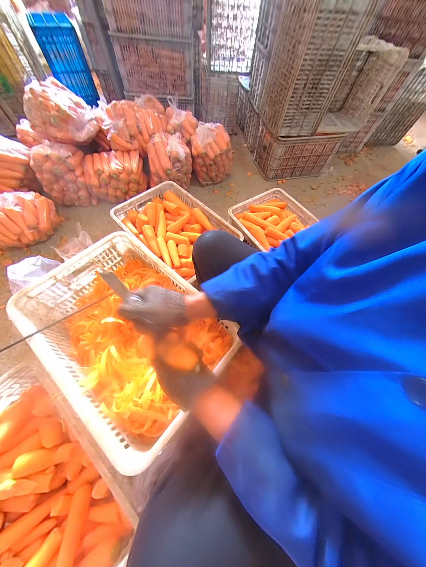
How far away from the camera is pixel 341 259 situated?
21.1cm

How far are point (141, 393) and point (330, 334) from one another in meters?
0.50

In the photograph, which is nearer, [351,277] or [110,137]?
[351,277]

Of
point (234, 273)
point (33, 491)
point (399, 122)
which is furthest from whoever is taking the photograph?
point (399, 122)

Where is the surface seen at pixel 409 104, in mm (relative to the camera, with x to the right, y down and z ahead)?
(1553, -1410, 1426)

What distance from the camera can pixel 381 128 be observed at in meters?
1.54

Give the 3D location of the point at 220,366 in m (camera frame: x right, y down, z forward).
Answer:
(0.019, 0.223, 0.482)

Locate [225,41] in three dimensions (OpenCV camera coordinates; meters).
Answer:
(0.122, -2.294, 1.714)

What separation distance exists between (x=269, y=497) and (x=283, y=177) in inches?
66.01

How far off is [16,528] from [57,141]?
1612 millimetres

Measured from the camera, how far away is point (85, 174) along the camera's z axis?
109.0 cm

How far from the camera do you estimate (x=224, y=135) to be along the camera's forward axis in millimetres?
1161

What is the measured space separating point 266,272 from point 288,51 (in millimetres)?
1299

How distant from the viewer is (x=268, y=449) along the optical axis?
251mm

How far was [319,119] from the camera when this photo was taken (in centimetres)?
104.0

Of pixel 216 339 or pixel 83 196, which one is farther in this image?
pixel 83 196

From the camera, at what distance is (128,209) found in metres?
0.86

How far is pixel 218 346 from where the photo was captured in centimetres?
55.8

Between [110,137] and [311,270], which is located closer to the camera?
[311,270]

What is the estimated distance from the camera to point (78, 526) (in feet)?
1.43

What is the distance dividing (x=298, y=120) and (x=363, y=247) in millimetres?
1338

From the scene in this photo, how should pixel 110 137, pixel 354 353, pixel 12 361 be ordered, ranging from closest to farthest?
pixel 354 353 < pixel 12 361 < pixel 110 137

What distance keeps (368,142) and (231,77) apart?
1379 mm
